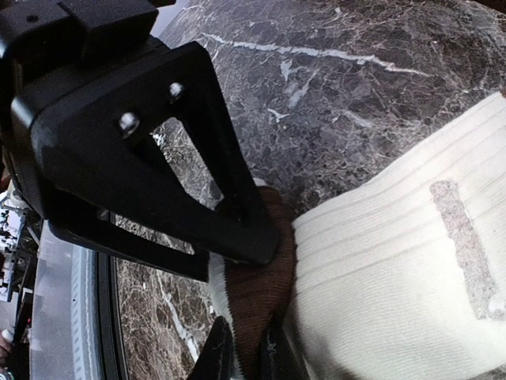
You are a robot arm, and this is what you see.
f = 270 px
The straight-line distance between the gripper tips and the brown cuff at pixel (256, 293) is 2 cm.
